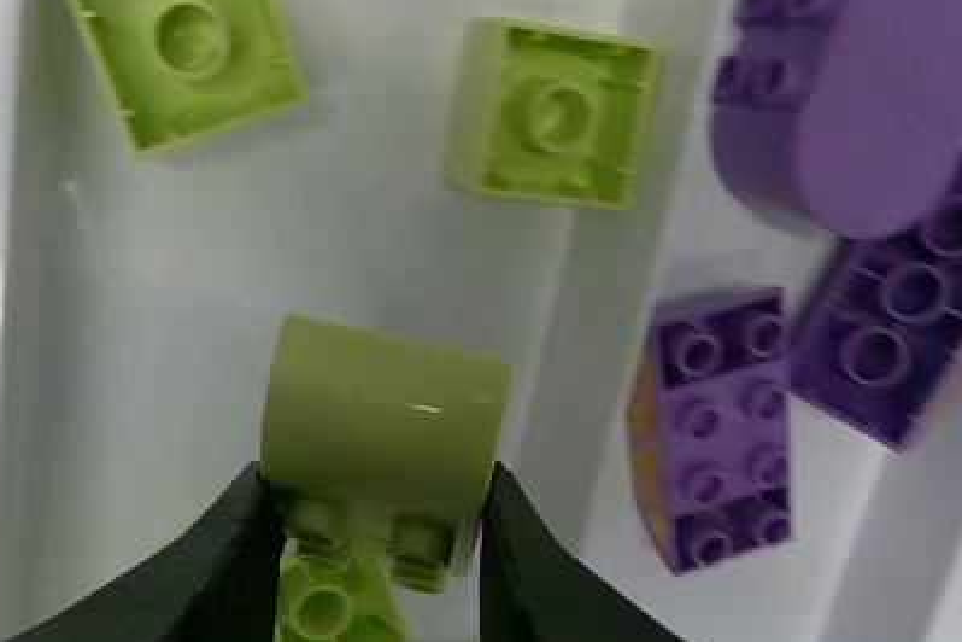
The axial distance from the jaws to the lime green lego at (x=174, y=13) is 0.063 metres.
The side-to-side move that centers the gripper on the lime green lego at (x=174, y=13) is 0.036 metres to the left.
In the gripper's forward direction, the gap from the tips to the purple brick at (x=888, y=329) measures 0.057 metres.
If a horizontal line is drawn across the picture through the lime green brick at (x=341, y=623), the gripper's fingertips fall above it.
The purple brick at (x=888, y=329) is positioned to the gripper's right.
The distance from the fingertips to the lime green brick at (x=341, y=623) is 0.064 metres.
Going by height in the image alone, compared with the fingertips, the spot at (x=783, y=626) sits lower.
